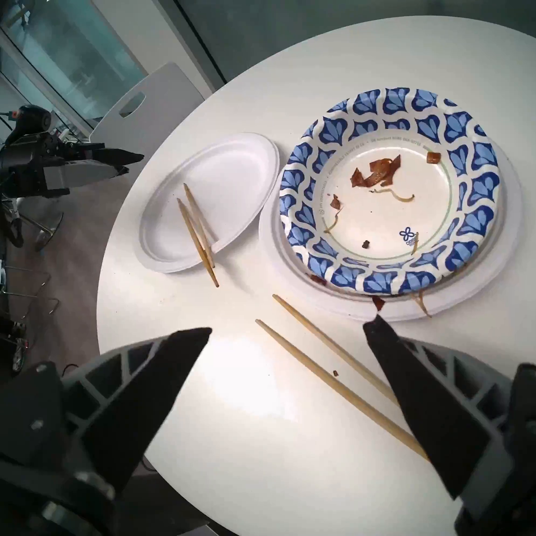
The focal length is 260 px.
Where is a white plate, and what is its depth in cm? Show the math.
Location: (230, 177)
Edges: (135, 253), (278, 151)
Size in pixels = √((278 - 135)² + (253 - 151)²) = 176 px
Physical size ≈ 25.3 cm
Distance = focal length × physical size / size in pixels = 260 × 25.3 / 176 = 37.4 cm
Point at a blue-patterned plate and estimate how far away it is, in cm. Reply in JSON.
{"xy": [367, 254], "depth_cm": 24.1}
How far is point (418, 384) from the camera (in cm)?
7.5
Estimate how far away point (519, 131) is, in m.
0.245
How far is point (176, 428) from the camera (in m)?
0.238
